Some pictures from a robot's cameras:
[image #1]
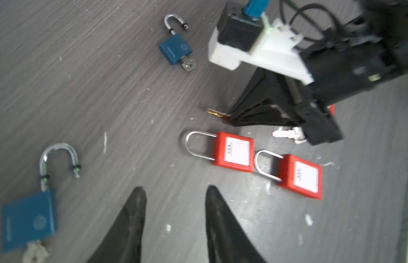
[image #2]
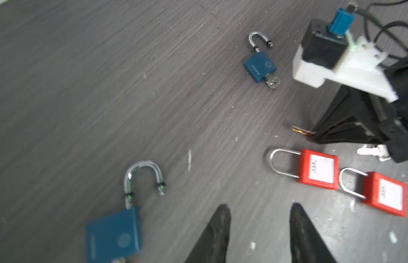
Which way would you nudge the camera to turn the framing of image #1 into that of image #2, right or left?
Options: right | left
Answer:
left
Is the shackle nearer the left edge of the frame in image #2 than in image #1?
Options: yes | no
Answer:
no
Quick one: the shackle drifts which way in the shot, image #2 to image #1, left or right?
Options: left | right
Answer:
left
